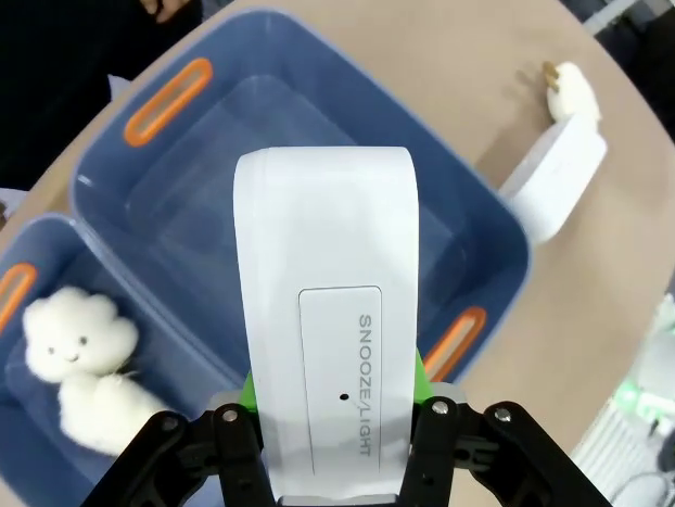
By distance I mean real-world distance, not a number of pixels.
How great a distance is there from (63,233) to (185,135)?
141 mm

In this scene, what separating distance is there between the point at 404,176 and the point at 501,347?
28.3 cm

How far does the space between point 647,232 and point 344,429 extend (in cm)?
47.9

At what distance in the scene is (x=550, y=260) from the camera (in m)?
0.355

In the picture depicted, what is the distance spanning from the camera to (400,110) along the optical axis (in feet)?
0.853

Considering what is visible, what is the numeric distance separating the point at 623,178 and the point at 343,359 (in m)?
0.461

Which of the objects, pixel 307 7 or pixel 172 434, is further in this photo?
pixel 307 7

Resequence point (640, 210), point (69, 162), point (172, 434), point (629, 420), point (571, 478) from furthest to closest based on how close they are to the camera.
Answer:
1. point (629, 420)
2. point (640, 210)
3. point (69, 162)
4. point (172, 434)
5. point (571, 478)

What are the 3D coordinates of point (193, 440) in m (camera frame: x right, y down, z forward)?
(-0.041, 0.053, 0.098)

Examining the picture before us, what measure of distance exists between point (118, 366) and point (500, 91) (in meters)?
0.450

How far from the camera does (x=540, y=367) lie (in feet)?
1.098

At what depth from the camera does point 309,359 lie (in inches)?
4.16

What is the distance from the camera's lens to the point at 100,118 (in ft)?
0.994

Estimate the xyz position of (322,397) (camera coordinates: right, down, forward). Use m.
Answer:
(-0.004, 0.042, 0.108)

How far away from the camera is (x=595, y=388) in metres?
0.350

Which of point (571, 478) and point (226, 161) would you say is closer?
point (571, 478)

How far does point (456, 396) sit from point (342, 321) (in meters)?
0.050

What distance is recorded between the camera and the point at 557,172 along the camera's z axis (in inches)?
12.75

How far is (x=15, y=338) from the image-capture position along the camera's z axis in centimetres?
25.0

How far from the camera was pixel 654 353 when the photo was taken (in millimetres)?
465

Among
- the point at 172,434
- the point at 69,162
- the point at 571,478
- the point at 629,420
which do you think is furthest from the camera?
the point at 629,420

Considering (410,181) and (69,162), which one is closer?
(410,181)

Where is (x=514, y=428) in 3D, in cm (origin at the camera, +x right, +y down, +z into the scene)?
(5.0, 4.8, 9.5)
